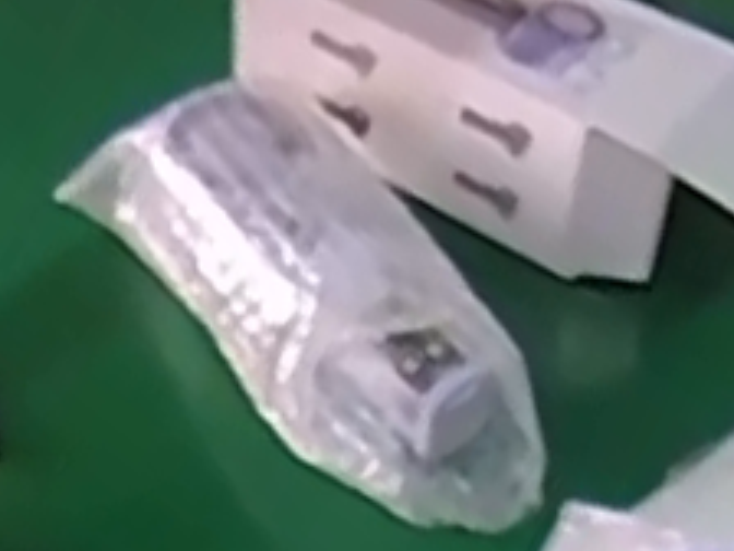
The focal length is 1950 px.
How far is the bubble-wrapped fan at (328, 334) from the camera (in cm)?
68.1
